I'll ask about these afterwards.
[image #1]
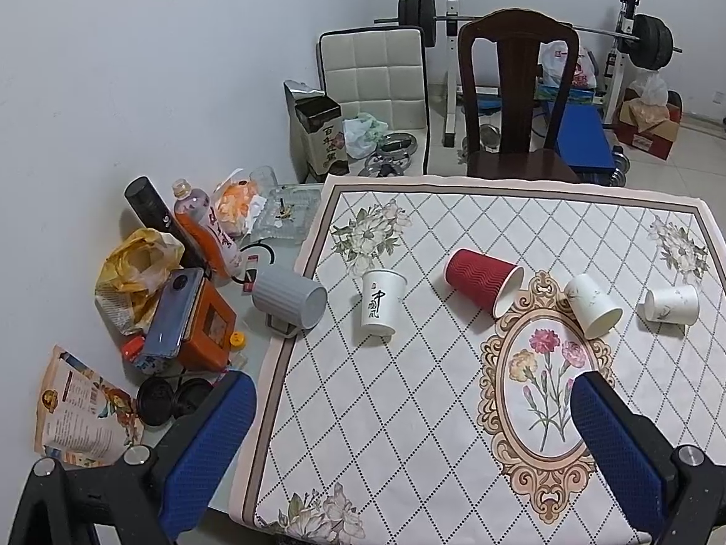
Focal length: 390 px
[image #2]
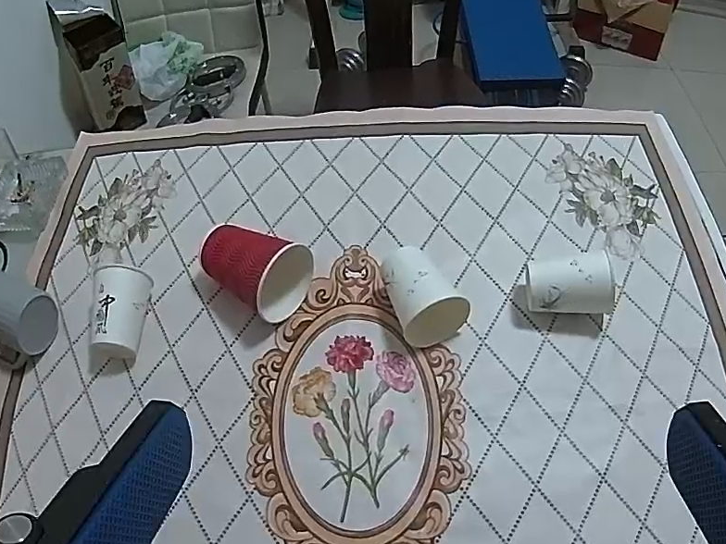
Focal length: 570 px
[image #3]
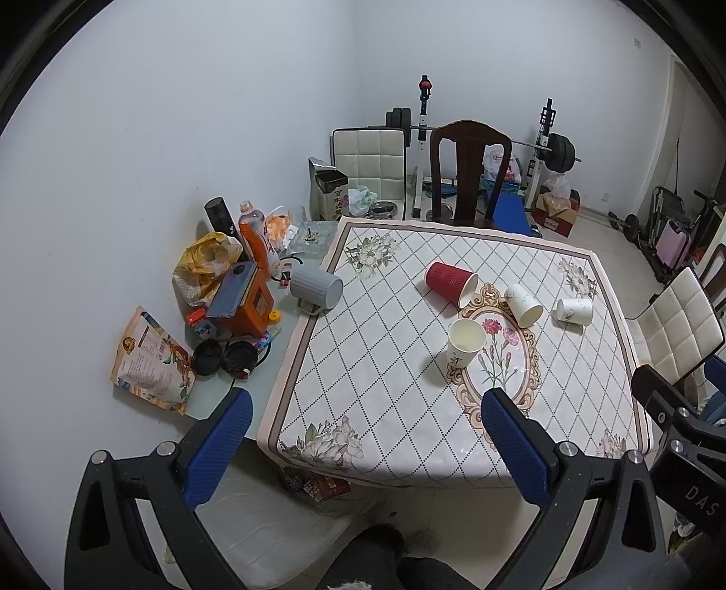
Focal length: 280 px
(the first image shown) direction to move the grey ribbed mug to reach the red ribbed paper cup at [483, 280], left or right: right
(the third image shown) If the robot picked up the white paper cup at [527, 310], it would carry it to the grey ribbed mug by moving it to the left in the frame.
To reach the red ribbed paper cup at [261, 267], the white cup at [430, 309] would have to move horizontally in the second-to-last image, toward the left.
